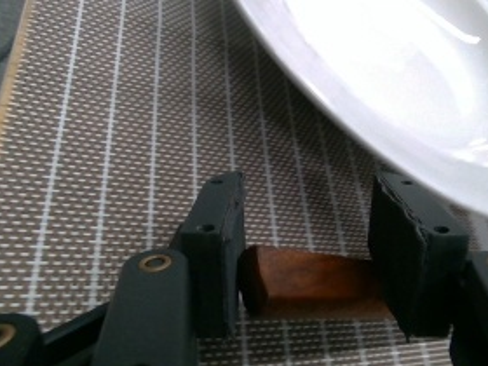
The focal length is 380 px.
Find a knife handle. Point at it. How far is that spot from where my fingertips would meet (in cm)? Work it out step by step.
Where the fingertips would meet: pixel (316, 234), depth ≈ 11.4 cm
Knife handle: pixel (311, 281), depth ≈ 8.9 cm
Forward = object depth - fingertip depth = 8.9 - 11.4 = -2.5 cm
Right of the fingertips ≈ -0.3 cm
Down from the fingertips ≈ 1.0 cm
Distance = √(forward² + right² + down²) = √((-2.5)² + (-0.3)² + 1.0²) = 2.7 cm
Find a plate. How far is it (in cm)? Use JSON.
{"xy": [438, 96], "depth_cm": 19.2}
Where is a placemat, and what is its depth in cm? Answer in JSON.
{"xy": [88, 157], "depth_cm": 10.6}
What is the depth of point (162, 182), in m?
0.112
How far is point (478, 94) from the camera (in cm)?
20.6
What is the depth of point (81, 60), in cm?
11.8
